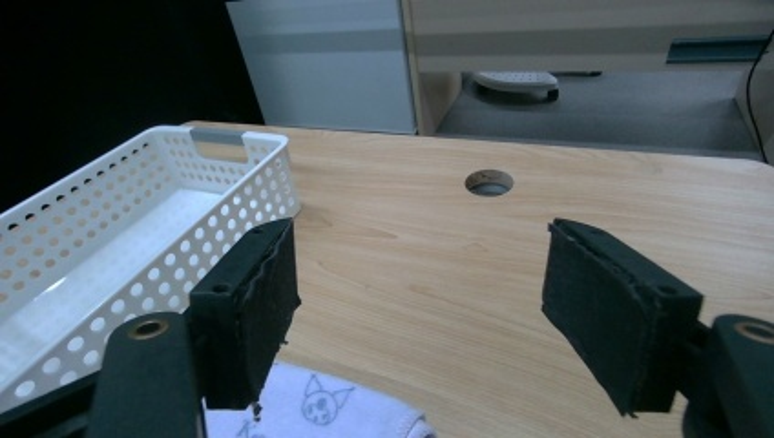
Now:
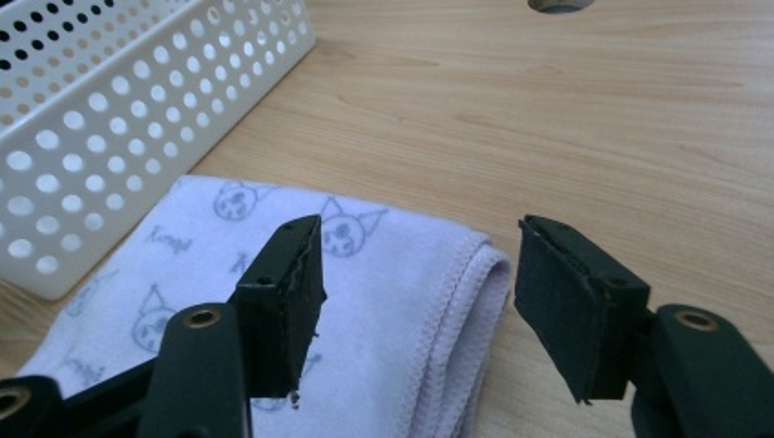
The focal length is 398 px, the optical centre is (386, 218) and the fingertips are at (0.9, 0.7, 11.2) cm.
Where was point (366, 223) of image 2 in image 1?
[338, 398]
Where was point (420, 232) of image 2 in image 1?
[376, 408]
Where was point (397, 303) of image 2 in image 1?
out of view
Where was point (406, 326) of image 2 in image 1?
out of view
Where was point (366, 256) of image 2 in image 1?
[338, 425]
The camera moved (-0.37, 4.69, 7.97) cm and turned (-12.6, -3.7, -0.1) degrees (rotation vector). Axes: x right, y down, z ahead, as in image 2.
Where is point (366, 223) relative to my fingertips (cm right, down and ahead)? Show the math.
Match in image 1: (338, 398)
Lens distortion: small
Corrected for the turn = (338, 398) rotated by (12.6, 3.7, 0.1) degrees = (366, 300)
Parallax in y = 300 - 223 = 77 px
Pixels from centre = 300 - 218 = 82 px
Depth = (focal length × move down - pixels from centre × move ahead) / parallax = (398 × 4.69 - 82 × 7.97) / 77 = (1866.62 - 653.54) / 77 = 1213.08 / 77 = 15.8 cm
Right of the camera = (x - centre x) × depth / focal length = (366 - 386) × 15.8 / 398 = -0.8 cm
Down from the camera = (y - centre y) × depth / focal length = (223 - 218) × 15.8 / 398 = 0.2 cm
Offset = (right, down, depth) - fingertips = (-0.8, 0.2, 15.8) - (0.9, 0.7, 11.2) = (-1.7, -0.5, 4.6) cm
Would closing now pinch that exact spot? no
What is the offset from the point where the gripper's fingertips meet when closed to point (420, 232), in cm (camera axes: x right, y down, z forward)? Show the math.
Match in image 1: (376, 408)
Lens distortion: small
Corrected for the turn = (376, 408) rotated by (12.6, 3.7, 0.1) degrees = (401, 309)
Parallax in y = 309 - 232 = 77 px
Pixels from centre = 309 - 218 = 91 px
Depth = (focal length × move down - pixels from centre × move ahead) / parallax = (398 × 4.69 - 91 × 7.97) / 77 = (1866.62 - 725.27) / 77 = 1141.35 / 77 = 14.8 cm
Right of the camera = (x - centre x) × depth / focal length = (420 - 386) × 14.8 / 398 = 1.3 cm
Down from the camera = (y - centre y) × depth / focal length = (232 - 218) × 14.8 / 398 = 0.5 cm
Offset = (right, down, depth) - fingertips = (1.3, 0.5, 14.8) - (0.9, 0.7, 11.2) = (0.4, -0.2, 3.6) cm
Would closing now pinch that exact spot? no
